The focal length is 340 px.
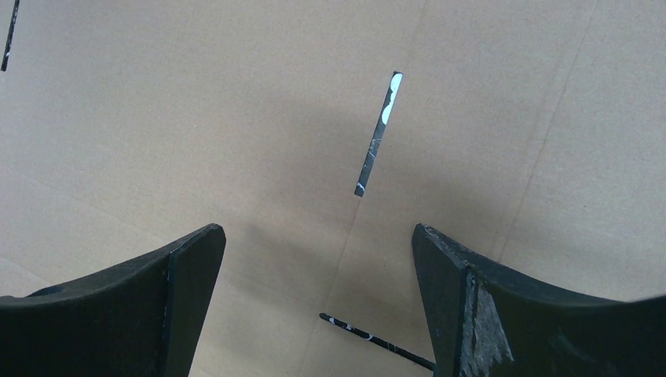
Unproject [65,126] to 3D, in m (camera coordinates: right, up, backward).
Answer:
(-0.169, 0.042, -0.212)

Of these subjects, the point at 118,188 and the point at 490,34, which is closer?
the point at 490,34

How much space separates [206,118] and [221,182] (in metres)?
0.036

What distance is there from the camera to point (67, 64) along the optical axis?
0.211 meters

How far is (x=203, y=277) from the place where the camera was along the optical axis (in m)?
0.125

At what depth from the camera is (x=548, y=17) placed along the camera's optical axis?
0.450 feet

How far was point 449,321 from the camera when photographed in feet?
0.345

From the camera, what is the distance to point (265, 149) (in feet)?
0.568

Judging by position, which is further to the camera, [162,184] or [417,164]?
[162,184]

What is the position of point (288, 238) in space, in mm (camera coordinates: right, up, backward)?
(-23, -23, -170)

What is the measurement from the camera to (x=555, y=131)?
13.7 cm

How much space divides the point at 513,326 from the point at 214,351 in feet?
0.540

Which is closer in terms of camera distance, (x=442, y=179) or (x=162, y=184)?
(x=442, y=179)

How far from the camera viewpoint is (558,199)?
0.137 metres

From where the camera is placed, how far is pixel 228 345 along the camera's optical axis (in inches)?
7.13

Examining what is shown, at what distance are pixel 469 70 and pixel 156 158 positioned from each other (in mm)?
169

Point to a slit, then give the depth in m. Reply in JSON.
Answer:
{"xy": [375, 133], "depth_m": 0.158}

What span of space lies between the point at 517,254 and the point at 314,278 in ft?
0.299
